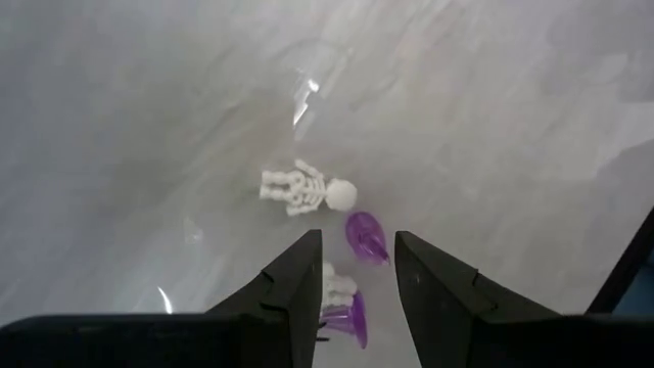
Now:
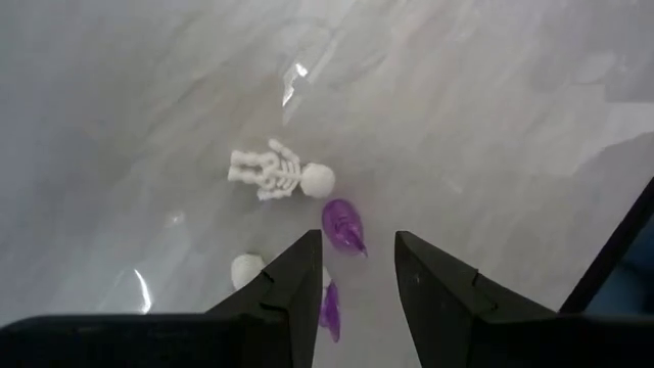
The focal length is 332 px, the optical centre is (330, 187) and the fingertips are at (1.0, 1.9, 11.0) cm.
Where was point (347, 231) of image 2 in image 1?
[370, 241]
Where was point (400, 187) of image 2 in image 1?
[419, 197]
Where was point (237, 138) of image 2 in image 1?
[267, 160]
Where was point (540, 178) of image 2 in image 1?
[556, 184]
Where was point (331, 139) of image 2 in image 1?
[353, 155]
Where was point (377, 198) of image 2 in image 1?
[398, 209]
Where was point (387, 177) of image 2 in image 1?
[407, 188]
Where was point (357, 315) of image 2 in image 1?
[383, 323]
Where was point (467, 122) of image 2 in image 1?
[481, 131]
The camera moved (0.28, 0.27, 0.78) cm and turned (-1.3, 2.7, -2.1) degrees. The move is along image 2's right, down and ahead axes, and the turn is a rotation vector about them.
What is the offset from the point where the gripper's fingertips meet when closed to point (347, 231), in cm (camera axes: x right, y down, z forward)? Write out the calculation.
Same point in image 1: (370, 241)
Lens distortion: small
Without the rotation = (370, 241) rotated by (1.3, -2.7, 2.1) degrees = (352, 234)
Shift in x = 352 - 347 = 5 px, too small to triangulate
Depth ≈ 12.5 cm
Right of the camera = (x - centre x) · depth / focal length = (347 - 330) · 12.5 / 332 = 0.6 cm
Down from the camera = (y - centre y) · depth / focal length = (231 - 187) · 12.5 / 332 = 1.7 cm
From the fingertips = (right, down, depth) - fingertips = (0.6, 1.7, 12.5) - (1.0, 1.9, 11.0) = (-0.4, -0.2, 1.5) cm
If I closed now, would that point be between the fingertips? no
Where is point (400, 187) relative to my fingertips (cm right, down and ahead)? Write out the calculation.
Same point in image 1: (419, 197)
Lens distortion: small
Without the rotation = (419, 197) rotated by (1.3, -2.7, 2.1) degrees = (402, 192)
Shift in y = 192 - 187 = 5 px, too small to triangulate
Depth ≈ 13.2 cm
Right of the camera = (x - centre x) · depth / focal length = (400 - 330) · 13.2 / 332 = 2.8 cm
Down from the camera = (y - centre y) · depth / focal length = (187 - 187) · 13.2 / 332 = 0.0 cm
From the fingertips = (right, down, depth) - fingertips = (2.8, 0.0, 13.2) - (1.0, 1.9, 11.0) = (1.8, -1.9, 2.2) cm
If I closed now, would that point be between the fingertips? no
